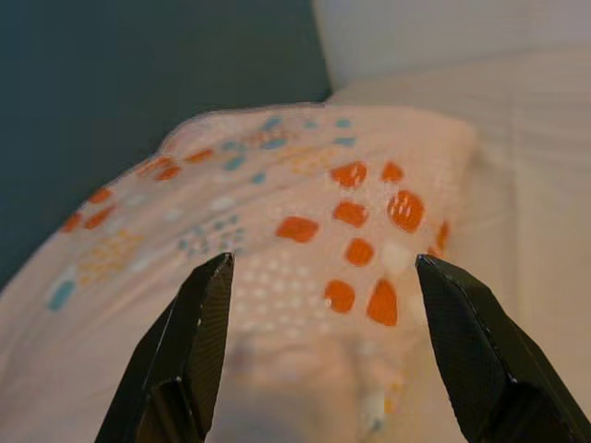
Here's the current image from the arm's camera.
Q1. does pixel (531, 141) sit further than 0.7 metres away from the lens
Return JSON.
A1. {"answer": false}

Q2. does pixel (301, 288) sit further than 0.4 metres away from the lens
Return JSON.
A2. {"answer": false}

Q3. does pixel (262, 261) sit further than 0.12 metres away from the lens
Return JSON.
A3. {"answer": true}

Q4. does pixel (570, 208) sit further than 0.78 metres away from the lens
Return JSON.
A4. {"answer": false}

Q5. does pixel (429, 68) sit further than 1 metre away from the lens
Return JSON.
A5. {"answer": false}

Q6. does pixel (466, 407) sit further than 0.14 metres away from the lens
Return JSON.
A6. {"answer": false}

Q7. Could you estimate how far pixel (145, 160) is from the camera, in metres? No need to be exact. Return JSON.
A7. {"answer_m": 0.46}

